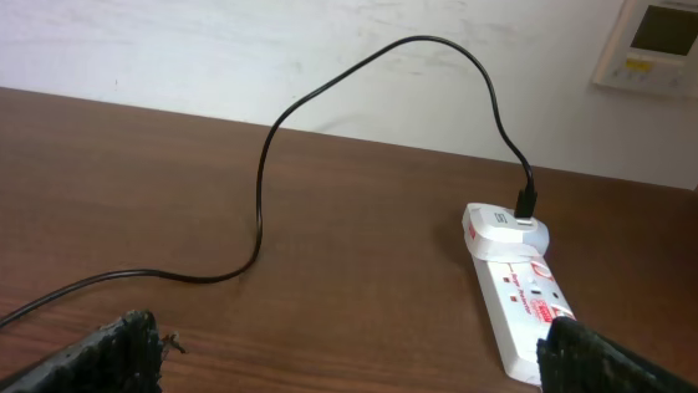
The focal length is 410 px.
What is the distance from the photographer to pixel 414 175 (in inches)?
21.45

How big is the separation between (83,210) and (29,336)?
149 mm

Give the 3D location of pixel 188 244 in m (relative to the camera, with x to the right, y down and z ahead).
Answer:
(-0.144, 0.043, 0.367)

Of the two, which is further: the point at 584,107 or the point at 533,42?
the point at 584,107

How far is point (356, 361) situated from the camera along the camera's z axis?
287 millimetres

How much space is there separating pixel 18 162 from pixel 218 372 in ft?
1.197

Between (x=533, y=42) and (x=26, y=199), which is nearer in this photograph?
(x=26, y=199)

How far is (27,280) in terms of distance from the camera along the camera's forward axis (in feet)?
1.012

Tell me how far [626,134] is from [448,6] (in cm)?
34.1

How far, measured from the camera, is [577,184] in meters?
0.598

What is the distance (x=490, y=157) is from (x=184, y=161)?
0.446m

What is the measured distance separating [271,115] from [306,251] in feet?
0.989

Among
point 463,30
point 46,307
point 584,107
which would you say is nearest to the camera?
point 46,307

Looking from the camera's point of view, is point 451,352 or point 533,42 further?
point 533,42

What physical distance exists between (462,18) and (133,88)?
1.591 feet

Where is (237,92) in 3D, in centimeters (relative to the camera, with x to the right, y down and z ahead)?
(-16.6, -15.4, 59.6)

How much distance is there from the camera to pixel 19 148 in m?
0.468

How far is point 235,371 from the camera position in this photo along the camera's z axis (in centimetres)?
26.8

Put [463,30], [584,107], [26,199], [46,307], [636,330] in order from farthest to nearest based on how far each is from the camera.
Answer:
[584,107] → [463,30] → [26,199] → [636,330] → [46,307]

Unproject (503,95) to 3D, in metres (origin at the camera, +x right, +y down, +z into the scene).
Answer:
(0.226, -0.148, 0.582)

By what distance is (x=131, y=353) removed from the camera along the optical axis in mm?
85

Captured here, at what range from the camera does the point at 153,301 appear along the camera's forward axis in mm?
307

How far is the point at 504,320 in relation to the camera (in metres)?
0.306
